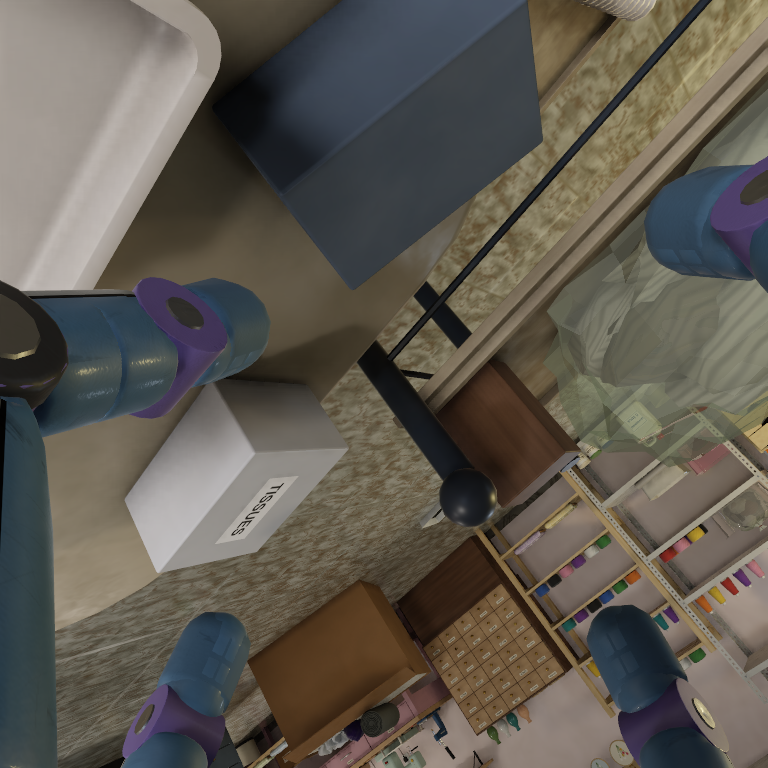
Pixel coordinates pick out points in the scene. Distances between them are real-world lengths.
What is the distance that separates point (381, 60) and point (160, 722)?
0.26 metres

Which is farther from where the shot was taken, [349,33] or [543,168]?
[543,168]

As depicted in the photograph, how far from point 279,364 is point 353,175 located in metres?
0.23

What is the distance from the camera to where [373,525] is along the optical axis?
3.48 meters

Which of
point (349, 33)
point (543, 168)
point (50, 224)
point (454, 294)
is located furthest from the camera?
point (454, 294)

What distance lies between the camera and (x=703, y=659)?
4420mm

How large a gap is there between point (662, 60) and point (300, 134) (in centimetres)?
185.2

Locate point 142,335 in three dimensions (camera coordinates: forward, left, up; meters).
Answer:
(0.106, 0.040, 0.008)

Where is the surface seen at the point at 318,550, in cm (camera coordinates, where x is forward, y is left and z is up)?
(328.0, 33.6, -85.5)

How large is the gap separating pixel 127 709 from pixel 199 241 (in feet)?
12.76

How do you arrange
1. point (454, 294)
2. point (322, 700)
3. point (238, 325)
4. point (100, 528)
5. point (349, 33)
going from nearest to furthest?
point (238, 325), point (349, 33), point (100, 528), point (454, 294), point (322, 700)

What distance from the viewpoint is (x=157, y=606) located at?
265.3 cm

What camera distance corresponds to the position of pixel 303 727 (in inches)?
155.00

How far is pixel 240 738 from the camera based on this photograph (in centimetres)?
636.2

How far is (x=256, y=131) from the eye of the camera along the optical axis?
281 millimetres

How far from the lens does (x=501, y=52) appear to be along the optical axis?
10.82 inches

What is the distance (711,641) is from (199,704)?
15.172 ft

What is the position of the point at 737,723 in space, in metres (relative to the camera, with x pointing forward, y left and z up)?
(4.280, -2.368, -2.274)

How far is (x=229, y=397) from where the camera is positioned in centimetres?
44.6

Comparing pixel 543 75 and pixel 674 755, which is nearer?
pixel 674 755

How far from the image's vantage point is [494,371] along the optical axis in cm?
66.7

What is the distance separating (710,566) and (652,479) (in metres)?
0.76

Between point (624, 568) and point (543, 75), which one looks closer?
point (543, 75)
